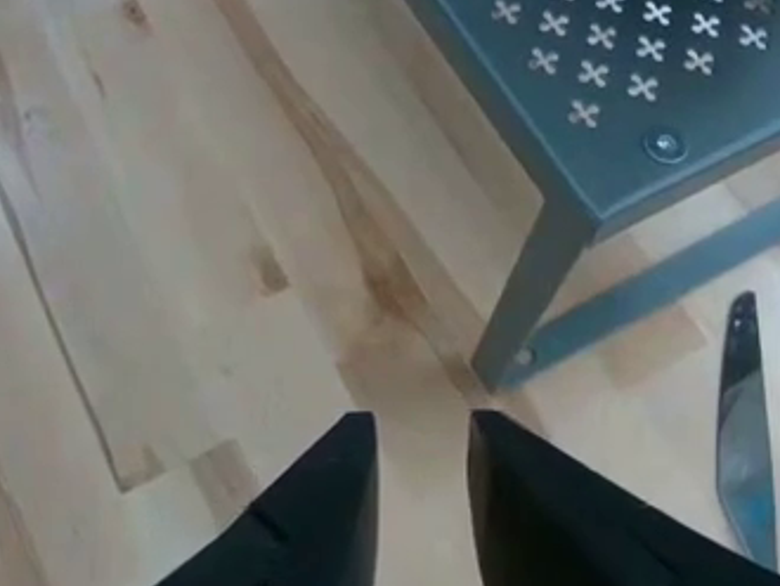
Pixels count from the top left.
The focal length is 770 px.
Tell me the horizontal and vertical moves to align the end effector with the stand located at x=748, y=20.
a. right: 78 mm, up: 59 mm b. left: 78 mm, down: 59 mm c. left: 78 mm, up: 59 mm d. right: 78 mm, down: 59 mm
a
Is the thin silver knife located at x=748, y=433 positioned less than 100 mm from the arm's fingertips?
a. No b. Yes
a
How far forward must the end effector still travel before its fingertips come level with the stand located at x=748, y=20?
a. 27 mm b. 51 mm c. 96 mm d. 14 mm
c
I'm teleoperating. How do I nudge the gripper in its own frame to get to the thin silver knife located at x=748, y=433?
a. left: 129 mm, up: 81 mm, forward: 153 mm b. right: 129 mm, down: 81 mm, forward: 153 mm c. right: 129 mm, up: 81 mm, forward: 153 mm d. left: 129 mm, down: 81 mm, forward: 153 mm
b
